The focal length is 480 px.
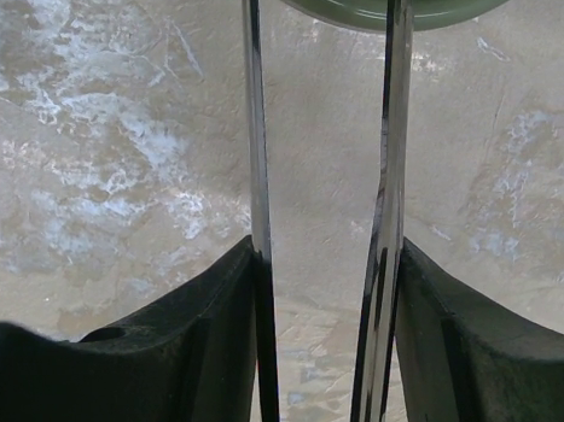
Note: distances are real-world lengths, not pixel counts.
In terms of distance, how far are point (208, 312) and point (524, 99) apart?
174mm

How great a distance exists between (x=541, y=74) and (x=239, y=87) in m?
0.130

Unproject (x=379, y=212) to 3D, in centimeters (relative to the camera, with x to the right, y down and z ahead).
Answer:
(4.4, 0.1, 21.1)

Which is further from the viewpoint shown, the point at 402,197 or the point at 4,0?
the point at 402,197

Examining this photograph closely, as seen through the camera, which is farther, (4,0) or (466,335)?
(4,0)

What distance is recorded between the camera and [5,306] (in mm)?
216

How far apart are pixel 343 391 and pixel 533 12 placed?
0.658 feet

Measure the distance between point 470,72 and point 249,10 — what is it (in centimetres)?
9.4

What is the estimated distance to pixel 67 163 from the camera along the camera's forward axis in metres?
0.195

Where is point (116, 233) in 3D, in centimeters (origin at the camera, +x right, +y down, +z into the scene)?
(-6.9, 0.9, 20.7)

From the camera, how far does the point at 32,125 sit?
0.619ft

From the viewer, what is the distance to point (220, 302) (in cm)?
9.5

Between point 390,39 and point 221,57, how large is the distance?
0.066 meters

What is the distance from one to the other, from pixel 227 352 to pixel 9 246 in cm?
14.8

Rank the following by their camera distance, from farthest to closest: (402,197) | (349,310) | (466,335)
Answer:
1. (349,310)
2. (402,197)
3. (466,335)

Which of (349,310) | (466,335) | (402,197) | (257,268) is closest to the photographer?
(466,335)

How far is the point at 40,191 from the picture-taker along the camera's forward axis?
0.650 ft

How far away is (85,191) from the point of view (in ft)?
0.654

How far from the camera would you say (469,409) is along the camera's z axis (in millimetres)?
65

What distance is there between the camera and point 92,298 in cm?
21.7

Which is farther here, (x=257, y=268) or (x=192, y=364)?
(x=257, y=268)

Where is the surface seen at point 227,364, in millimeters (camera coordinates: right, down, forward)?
(-11, 31, 98)

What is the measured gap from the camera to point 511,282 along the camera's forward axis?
23.1 centimetres
